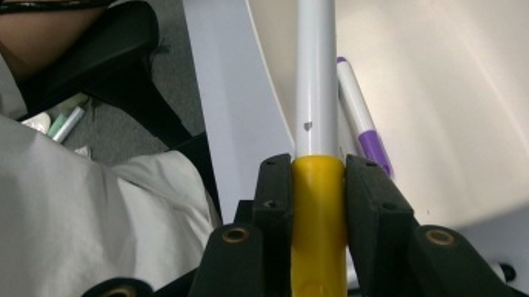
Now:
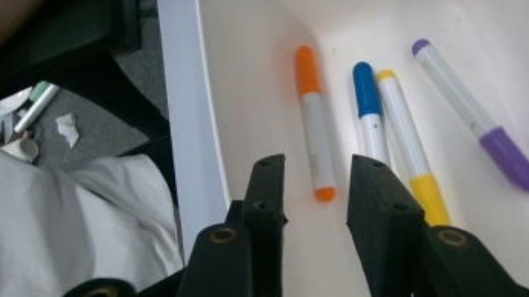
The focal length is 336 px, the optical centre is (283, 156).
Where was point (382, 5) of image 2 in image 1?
out of view
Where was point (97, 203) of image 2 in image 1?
[135, 191]
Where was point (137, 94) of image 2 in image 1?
[162, 104]
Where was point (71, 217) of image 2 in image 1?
[116, 202]
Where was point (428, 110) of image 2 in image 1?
[417, 72]
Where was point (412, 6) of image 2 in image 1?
out of view
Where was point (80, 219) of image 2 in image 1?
[124, 203]
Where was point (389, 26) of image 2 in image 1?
[379, 14]
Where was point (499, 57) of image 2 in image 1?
[467, 26]
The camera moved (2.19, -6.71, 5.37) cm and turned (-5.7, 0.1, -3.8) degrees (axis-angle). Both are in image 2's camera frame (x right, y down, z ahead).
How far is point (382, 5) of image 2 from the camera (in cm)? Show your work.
Same point in image 1: out of view, so can't triangulate
Depth: about 26.9 cm
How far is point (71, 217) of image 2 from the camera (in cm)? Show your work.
Same point in image 1: (116, 202)
Lens distortion: small
With the camera's turn undone = (116, 202) rotated by (5.7, -0.1, 3.8) degrees = (115, 157)
Disparity in y = 157 - 217 = -60 px
Pixels from centre = 157 - 156 = 1 px
Depth = (focal length * move down - pixels from centre * move ahead) / disparity = (336 * (-6.71) - 1 * 5.37) / (-60) = (-2254.56 - 5.37) / (-60) = -2259.93 / (-60) = 37.7 cm
